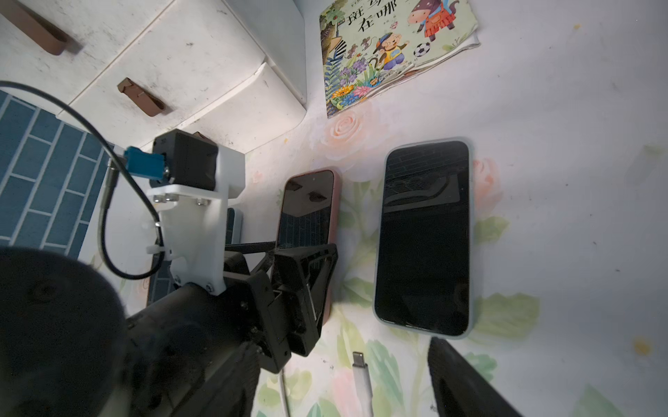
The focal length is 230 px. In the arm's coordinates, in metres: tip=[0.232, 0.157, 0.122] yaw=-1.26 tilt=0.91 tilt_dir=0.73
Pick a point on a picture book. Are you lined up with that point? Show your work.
Picture book: pixel (383, 39)
Where the gripper would land if it went straight down: (402, 330)
Offset right in the picture ≈ 0.003 m
Offset up in the picture ≈ 0.300 m
Picture right, in the arm's axes = (cos(yaw), sin(yaw)) = (cos(-1.26), sin(-1.26)) = (0.306, -0.952)
Picture up, in the arm's axes = (-sin(yaw), cos(yaw)) = (0.952, 0.306)
Move = offset right * picture right + offset up * picture up = 0.003 * (0.306, -0.952) + 0.300 * (0.952, 0.306) = (0.287, 0.089) m
Target = tip + move = (0.232, 0.157) + (0.287, 0.089) = (0.519, 0.246) m
Length of the move = sqrt(0.287^2 + 0.089^2) = 0.300 m
Lined up (within 0.02 m)? 0.300 >= 0.02, so no
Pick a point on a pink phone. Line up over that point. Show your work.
Pink phone: pixel (311, 193)
Where the gripper would land if it went straight down: (402, 330)
Offset right in the picture ≈ -0.087 m
Offset up in the picture ≈ 0.125 m
Picture right, in the arm's axes = (cos(yaw), sin(yaw)) = (cos(-1.26), sin(-1.26)) = (0.306, -0.952)
Picture up, in the arm's axes = (-sin(yaw), cos(yaw)) = (0.952, 0.306)
Move = offset right * picture right + offset up * picture up = -0.087 * (0.306, -0.952) + 0.125 * (0.952, 0.306) = (0.092, 0.121) m
Target = tip + move = (0.232, 0.157) + (0.092, 0.121) = (0.324, 0.278) m
Length of the move = sqrt(0.092^2 + 0.121^2) = 0.152 m
Lined up before the move (within 0.02 m)? 0.152 >= 0.02, so no
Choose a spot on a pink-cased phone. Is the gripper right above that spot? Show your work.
Pink-cased phone: pixel (330, 168)
Where the gripper would land if it went straight down: (402, 330)
Offset right in the picture ≈ -0.063 m
Offset up in the picture ≈ 0.146 m
Picture right, in the arm's axes = (cos(yaw), sin(yaw)) = (cos(-1.26), sin(-1.26)) = (0.306, -0.952)
Picture up, in the arm's axes = (-sin(yaw), cos(yaw)) = (0.952, 0.306)
Move = offset right * picture right + offset up * picture up = -0.063 * (0.306, -0.952) + 0.146 * (0.952, 0.306) = (0.120, 0.105) m
Target = tip + move = (0.232, 0.157) + (0.120, 0.105) = (0.352, 0.262) m
Length of the move = sqrt(0.120^2 + 0.105^2) = 0.159 m
Lined up (within 0.02 m)? 0.159 >= 0.02, so no
